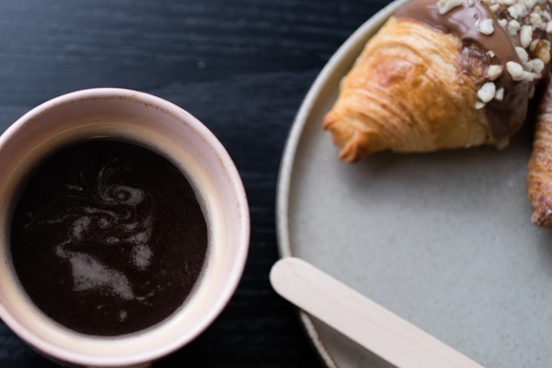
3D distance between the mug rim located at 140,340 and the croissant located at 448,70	139 millimetres
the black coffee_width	63 millimetres
